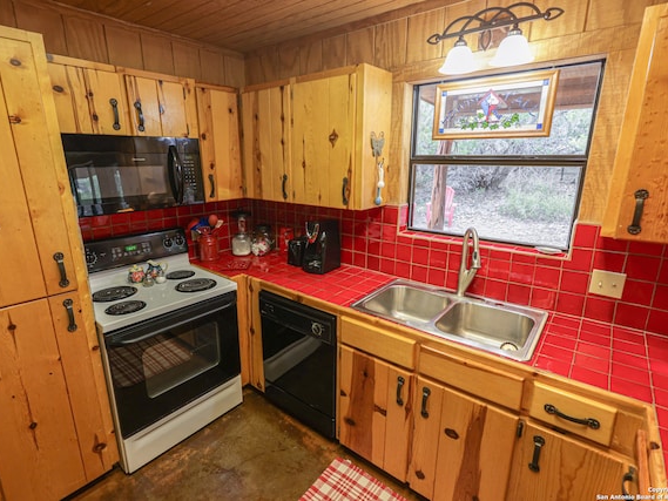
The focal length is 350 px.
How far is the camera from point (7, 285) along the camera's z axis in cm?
130

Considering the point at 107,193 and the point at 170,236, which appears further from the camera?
the point at 170,236

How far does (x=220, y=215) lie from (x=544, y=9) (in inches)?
86.4

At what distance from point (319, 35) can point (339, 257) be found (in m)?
1.38

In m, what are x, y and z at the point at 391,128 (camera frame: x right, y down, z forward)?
(0.32, -0.69, 1.99)

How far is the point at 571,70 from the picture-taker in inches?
62.3

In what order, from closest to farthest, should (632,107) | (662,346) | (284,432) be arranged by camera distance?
1. (632,107)
2. (662,346)
3. (284,432)

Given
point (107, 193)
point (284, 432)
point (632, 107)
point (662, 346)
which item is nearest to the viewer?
point (632, 107)

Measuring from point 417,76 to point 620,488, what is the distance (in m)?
1.86

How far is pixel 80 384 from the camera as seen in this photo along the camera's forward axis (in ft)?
5.08

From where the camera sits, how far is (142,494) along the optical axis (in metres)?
1.66

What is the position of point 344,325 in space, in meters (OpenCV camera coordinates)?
(0.05, 0.37, 1.74)

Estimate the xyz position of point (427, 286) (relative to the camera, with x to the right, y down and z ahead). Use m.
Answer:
(0.53, 0.21, 2.01)

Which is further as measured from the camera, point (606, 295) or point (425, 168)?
point (425, 168)

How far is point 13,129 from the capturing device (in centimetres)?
123

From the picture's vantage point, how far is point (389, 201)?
6.91 feet

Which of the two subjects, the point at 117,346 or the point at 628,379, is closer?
the point at 628,379

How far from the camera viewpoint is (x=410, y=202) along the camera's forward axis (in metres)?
2.15

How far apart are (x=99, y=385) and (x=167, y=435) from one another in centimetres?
49

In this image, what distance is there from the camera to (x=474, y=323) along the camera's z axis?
6.05 ft

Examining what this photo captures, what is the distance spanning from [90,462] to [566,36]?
112 inches

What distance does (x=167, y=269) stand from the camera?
2.20 meters

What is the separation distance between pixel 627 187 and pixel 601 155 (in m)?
0.42
